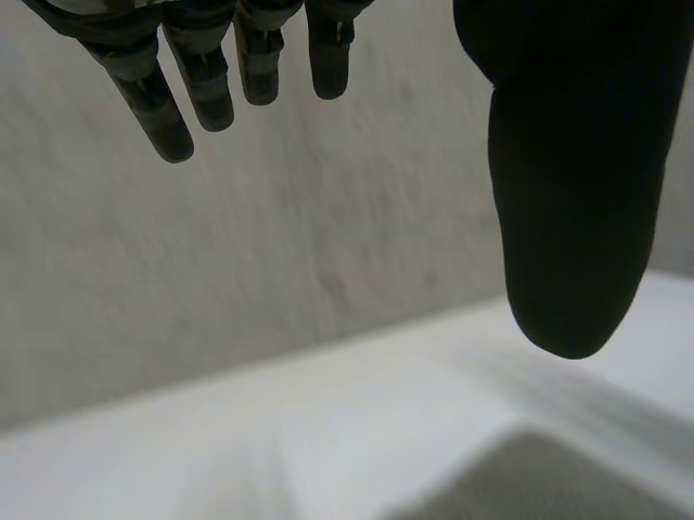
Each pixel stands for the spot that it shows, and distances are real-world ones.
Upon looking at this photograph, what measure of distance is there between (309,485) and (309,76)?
1.803 feet

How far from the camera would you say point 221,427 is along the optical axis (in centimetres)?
53.6

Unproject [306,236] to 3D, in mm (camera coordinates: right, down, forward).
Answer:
(-66, -43, 675)

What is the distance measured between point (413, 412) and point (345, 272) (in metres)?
0.27

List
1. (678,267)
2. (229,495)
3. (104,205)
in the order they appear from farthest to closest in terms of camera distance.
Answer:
1. (678,267)
2. (104,205)
3. (229,495)

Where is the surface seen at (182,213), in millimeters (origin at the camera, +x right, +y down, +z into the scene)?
(-239, -72, 614)

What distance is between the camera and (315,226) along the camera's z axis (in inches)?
26.65

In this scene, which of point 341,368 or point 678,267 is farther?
point 678,267

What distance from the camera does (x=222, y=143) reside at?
616 millimetres

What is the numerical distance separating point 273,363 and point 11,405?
0.36m

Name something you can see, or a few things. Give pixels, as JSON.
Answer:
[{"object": "towel", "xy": [542, 481]}]

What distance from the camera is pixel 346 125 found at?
66.7 centimetres

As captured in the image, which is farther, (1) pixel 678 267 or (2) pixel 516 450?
(1) pixel 678 267

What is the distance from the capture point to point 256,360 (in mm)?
681

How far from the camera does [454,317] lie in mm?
756

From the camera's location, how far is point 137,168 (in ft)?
1.93

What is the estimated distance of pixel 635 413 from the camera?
0.45 metres

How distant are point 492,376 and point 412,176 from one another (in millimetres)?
344
